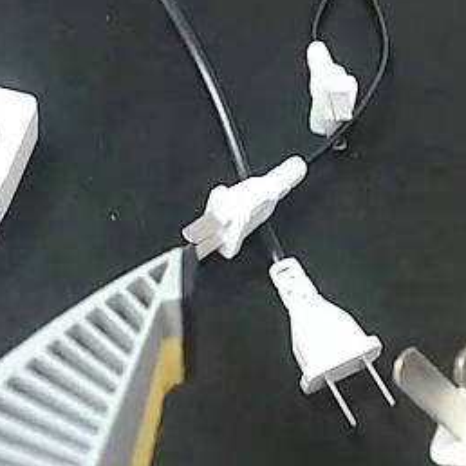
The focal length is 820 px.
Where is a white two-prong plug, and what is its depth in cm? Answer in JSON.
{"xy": [333, 349], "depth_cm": 22.8}
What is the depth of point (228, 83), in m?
0.295
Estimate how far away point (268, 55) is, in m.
0.307
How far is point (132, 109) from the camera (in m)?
0.281
